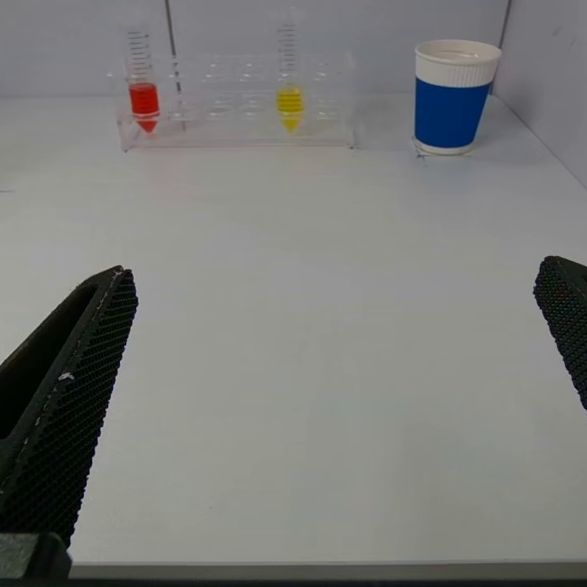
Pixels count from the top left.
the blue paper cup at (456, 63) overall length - 111 millimetres
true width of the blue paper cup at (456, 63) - 63 millimetres
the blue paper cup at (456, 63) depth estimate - 455 millimetres
